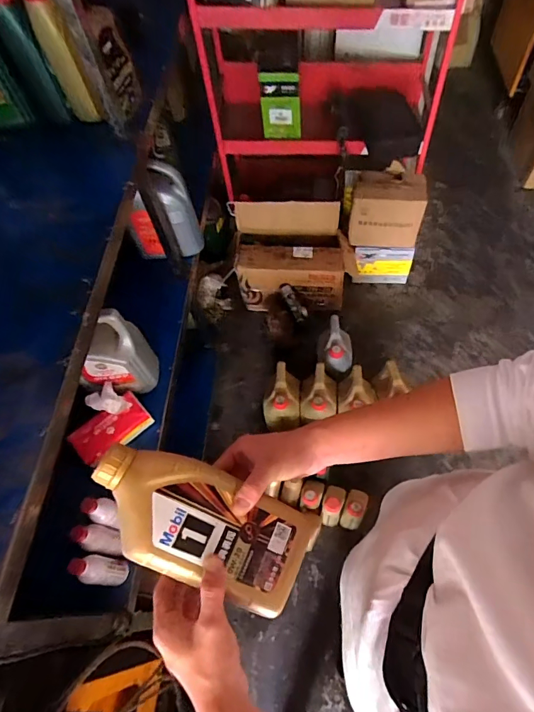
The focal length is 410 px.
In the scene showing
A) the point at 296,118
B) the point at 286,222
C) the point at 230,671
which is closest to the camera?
the point at 230,671

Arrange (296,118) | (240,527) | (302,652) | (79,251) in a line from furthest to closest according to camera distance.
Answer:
(296,118)
(302,652)
(79,251)
(240,527)

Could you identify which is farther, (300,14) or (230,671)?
(300,14)

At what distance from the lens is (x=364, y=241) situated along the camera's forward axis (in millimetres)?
1732

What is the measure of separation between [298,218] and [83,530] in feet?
4.421

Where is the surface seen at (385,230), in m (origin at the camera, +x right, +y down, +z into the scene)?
(0.493, -0.498, 1.692)

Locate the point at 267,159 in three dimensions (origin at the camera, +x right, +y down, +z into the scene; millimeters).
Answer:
(23, -830, 1882)

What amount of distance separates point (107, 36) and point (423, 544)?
113.3cm

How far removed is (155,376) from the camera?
113.4cm

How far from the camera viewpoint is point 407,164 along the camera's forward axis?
1.639m

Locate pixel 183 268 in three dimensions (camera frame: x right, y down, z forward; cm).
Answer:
(-24.7, -26.3, 137.2)

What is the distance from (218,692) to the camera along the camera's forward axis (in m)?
0.334

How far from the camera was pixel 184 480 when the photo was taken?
40.8 centimetres

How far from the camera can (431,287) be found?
74.11 inches

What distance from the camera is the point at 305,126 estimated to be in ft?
5.225

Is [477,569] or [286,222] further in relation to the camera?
[286,222]

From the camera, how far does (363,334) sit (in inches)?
68.73

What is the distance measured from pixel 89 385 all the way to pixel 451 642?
1.022 meters

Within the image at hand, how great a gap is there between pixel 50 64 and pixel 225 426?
1.112 metres

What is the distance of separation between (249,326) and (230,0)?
1.047 meters

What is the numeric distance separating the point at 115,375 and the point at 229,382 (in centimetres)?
69.0

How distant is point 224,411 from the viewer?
5.407 ft
